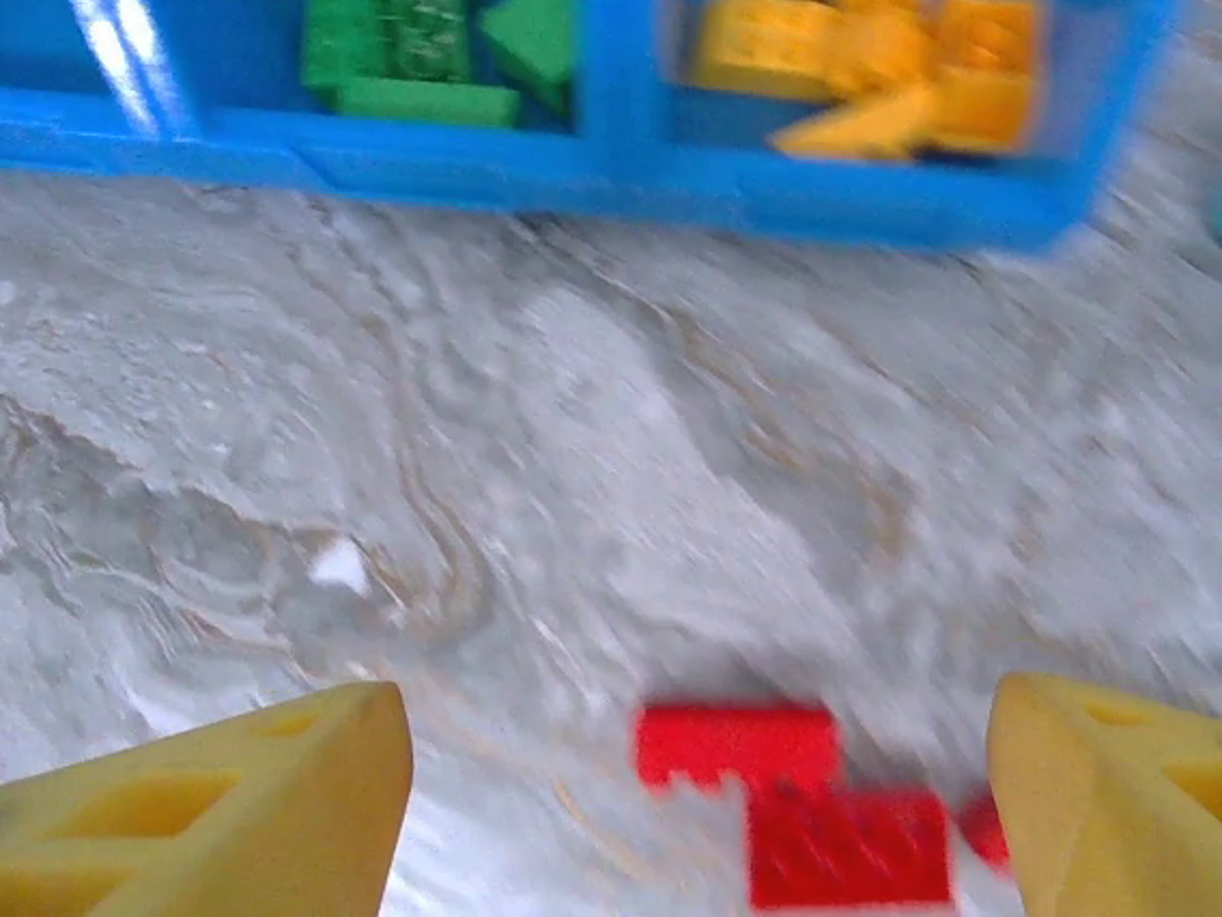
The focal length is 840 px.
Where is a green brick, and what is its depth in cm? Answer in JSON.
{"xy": [366, 97], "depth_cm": 30.5}
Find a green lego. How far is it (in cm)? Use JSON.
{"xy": [532, 24], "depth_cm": 30.9}
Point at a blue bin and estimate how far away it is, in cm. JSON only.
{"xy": [151, 11], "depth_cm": 25.0}
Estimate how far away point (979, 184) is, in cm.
27.0
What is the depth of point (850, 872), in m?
0.258
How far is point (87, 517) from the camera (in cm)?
30.8
